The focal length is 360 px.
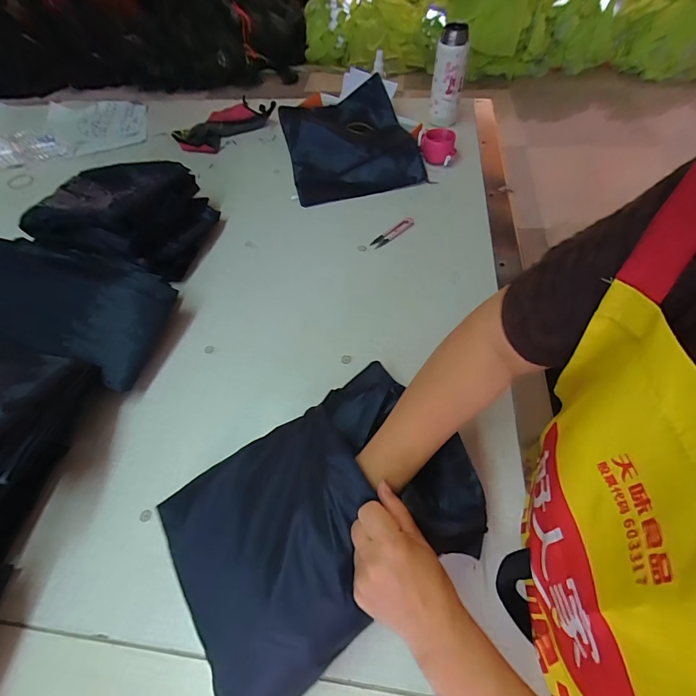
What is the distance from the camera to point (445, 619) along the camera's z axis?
0.264 m

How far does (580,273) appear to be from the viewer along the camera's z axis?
24.1 centimetres

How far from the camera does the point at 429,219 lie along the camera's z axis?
2.377 feet

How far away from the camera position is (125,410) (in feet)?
1.697

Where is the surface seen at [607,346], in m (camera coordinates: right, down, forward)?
(0.173, -0.001, 0.238)

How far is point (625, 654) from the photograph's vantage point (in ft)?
0.595

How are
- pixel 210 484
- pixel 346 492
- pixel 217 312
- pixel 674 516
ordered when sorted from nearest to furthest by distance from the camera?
pixel 674 516
pixel 346 492
pixel 210 484
pixel 217 312

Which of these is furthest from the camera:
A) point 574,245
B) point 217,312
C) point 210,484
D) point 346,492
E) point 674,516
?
point 217,312

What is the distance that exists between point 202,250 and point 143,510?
461mm

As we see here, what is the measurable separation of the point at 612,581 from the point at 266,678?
281 mm

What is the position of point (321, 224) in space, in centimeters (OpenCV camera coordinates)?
(-5.6, -25.8, 74.3)

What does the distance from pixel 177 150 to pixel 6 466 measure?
0.803m

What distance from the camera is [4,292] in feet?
1.741

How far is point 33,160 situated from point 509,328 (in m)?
1.148

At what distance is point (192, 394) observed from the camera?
1.745ft

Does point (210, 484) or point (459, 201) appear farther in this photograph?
point (459, 201)

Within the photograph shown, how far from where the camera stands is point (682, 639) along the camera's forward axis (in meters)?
0.157

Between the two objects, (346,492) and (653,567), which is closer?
(653,567)

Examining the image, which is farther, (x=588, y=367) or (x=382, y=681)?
(x=382, y=681)

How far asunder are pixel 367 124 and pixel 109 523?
3.014ft

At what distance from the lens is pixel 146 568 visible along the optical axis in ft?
1.333

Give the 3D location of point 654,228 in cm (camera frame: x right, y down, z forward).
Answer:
(16.8, -6.6, 19.5)

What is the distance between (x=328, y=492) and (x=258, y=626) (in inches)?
4.81
